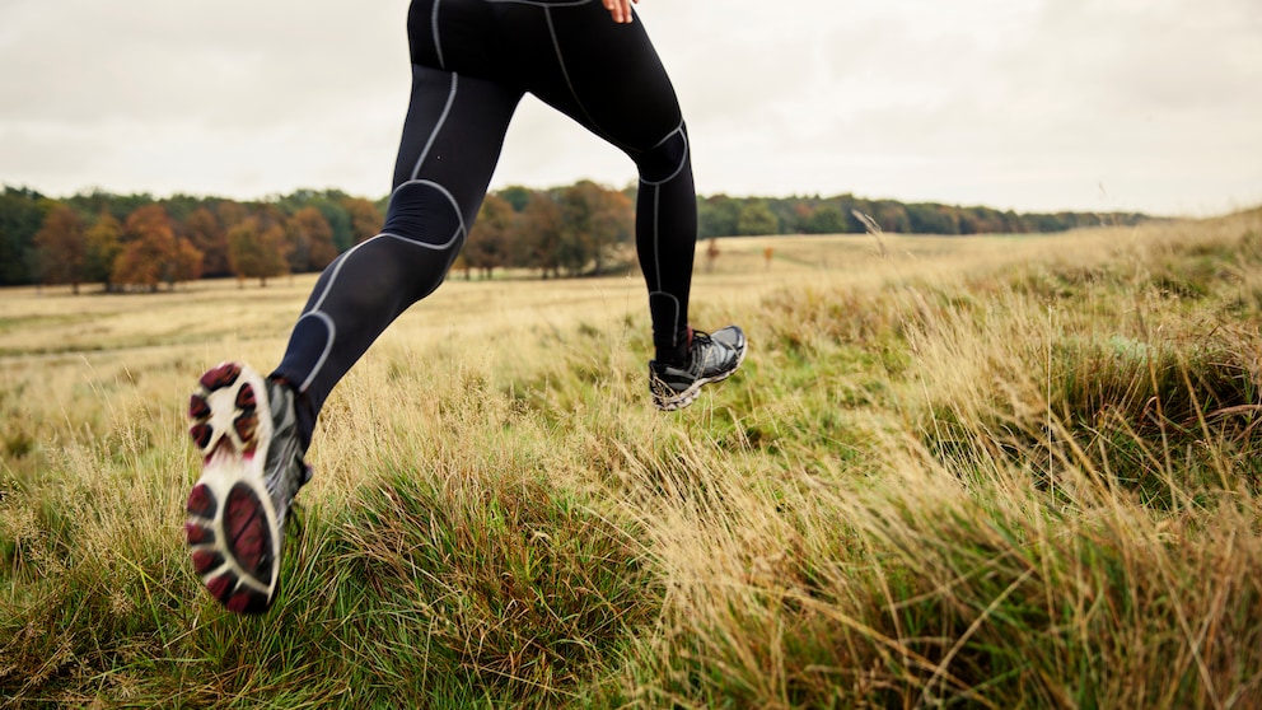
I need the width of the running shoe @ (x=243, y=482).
117mm
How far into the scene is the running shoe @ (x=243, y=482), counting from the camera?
819mm
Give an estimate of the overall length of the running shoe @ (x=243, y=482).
270mm
